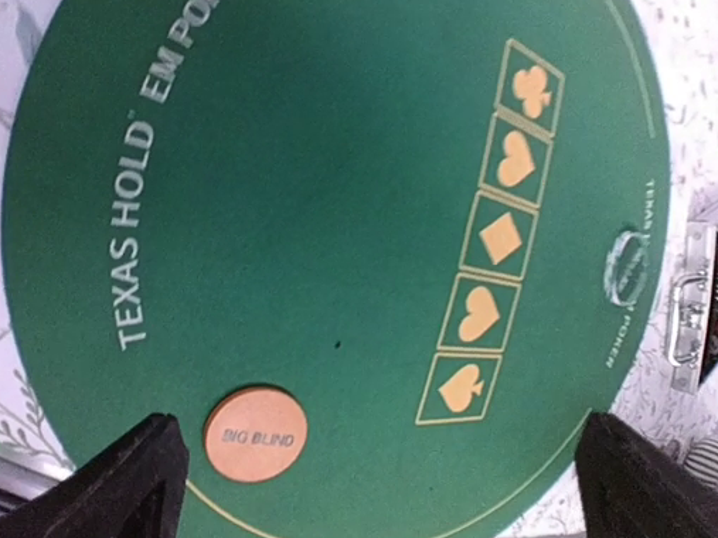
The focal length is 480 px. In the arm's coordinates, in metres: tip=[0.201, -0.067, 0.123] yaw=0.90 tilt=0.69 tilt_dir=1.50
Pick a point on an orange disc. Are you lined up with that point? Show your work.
Orange disc: at (254, 436)
Going straight down, the gripper lands at: (227, 311)
Gap right in the image ≈ 0.006 m
Gap up in the image ≈ -0.062 m
Image right, in the arm's axes = (cos(yaw), sin(yaw)) = (cos(0.90), sin(0.90)) = (0.622, 0.783)
Image up, in the arm's axes = (-sin(yaw), cos(yaw)) = (-0.783, 0.622)
Move = gap right × image right + gap up × image up = 0.006 × (0.622, 0.783) + (-0.062) × (-0.783, 0.622) = (0.052, -0.034) m
New position = tip + move = (0.201, -0.067) + (0.052, -0.034) = (0.253, -0.101) m
Length of the move = √(0.052² + (-0.034)²) = 0.062 m
Lined up (within 0.02 m)? 0.062 ≥ 0.02, so no
